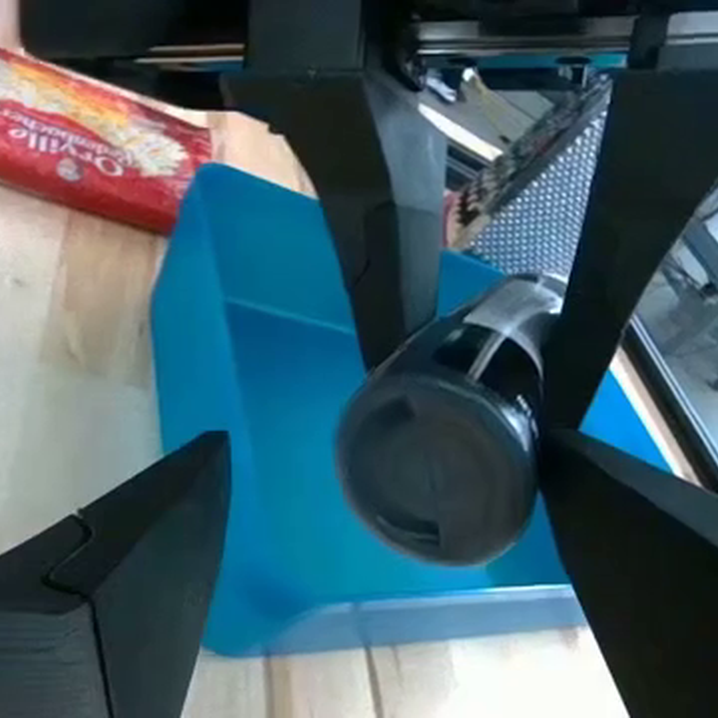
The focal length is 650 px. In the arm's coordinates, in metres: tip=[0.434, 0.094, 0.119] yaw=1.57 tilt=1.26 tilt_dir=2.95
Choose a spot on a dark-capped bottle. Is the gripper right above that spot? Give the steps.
Dark-capped bottle: pixel (441, 457)
Spot straight below the gripper: (404, 466)
Error right in the picture ~ 0.001 m
Error up in the picture ~ -0.004 m
Picture right, in the arm's axes = (cos(yaw), sin(yaw)) = (cos(1.57), sin(1.57)) = (0.001, 1.000)
Picture up, in the arm's axes = (-sin(yaw), cos(yaw)) = (-1.000, 0.001)
Move = error right * picture right + error up * picture up = 0.001 * (0.001, 1.000) + (-0.004) * (-1.000, 0.001) = (0.004, 0.001) m
Goal = tip + move = (0.434, 0.094) + (0.004, 0.001) = (0.438, 0.095) m
Distance to move = sqrt(0.004**2 + 0.001**2) = 0.004 m
Lined up (within 0.02 m)? 0.004 < 0.02, so yes
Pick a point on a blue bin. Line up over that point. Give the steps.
Blue bin: pixel (228, 359)
Spot straight below the gripper: (404, 466)
Error right in the picture ~ -0.016 m
Error up in the picture ~ 0.076 m
Picture right, in the arm's axes = (cos(yaw), sin(yaw)) = (cos(1.57), sin(1.57)) = (0.001, 1.000)
Picture up, in the arm's axes = (-sin(yaw), cos(yaw)) = (-1.000, 0.001)
Move = error right * picture right + error up * picture up = -0.016 * (0.001, 1.000) + 0.076 * (-1.000, 0.001) = (-0.076, -0.016) m
Goal = tip + move = (0.434, 0.094) + (-0.076, -0.016) = (0.358, 0.078) m
Distance to move = sqrt((-0.076)**2 + (-0.016)**2) = 0.078 m
Already lined up (within 0.02 m)? 0.078 >= 0.02, so no
